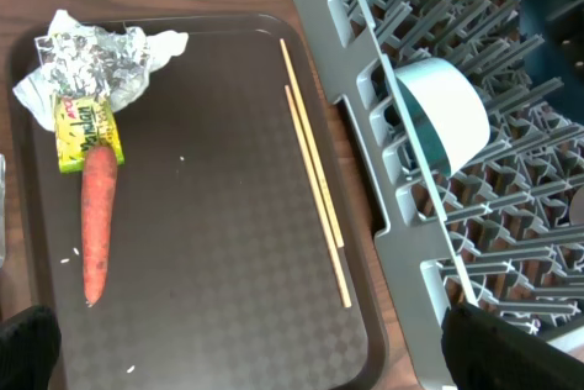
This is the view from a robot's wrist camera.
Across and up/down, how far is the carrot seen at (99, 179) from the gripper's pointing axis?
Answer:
Left: 13.1 cm / down: 7.5 cm
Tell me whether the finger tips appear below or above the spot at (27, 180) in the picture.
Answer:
Below
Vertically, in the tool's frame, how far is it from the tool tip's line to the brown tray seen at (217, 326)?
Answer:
Down: 20.1 cm
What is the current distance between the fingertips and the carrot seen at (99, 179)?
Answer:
28.3 cm
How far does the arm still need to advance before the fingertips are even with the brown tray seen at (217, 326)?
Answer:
19.6 cm
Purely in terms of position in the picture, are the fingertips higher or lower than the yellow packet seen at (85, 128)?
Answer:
Lower
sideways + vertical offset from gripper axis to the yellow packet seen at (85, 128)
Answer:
Left: 15.3 cm / down: 4.4 cm
